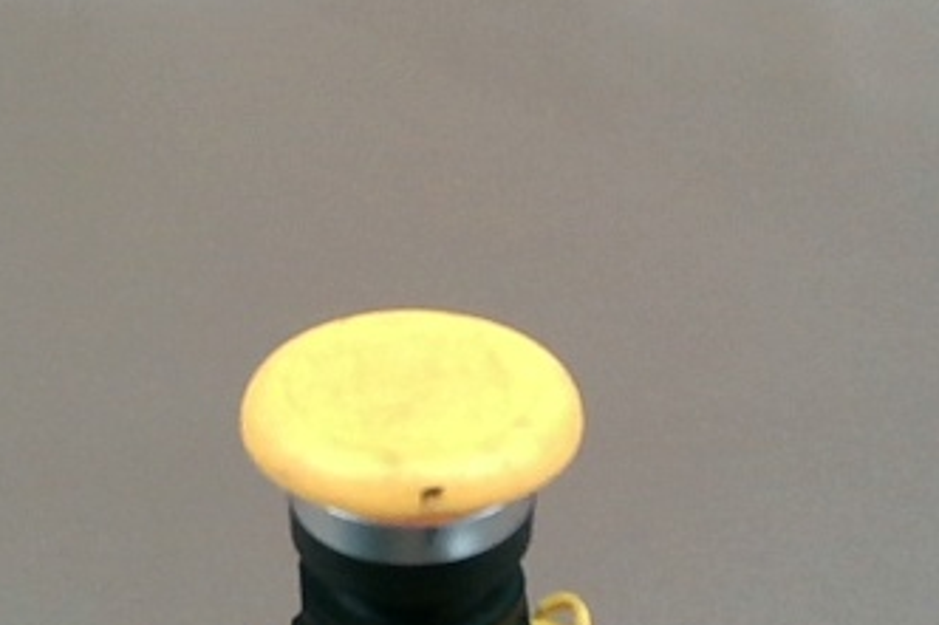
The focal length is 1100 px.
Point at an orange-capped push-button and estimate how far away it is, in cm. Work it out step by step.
Pixel: (408, 414)
Endpoints: (241, 418), (581, 418)
Apparent span = 581 - 241 = 340 px
True span ≈ 3.8 cm
Depth = focal length * true span / apparent span = 1100 * 3.8 / 340 = 12.3 cm
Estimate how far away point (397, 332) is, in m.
0.132
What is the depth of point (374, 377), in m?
0.125
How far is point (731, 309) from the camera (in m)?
0.283
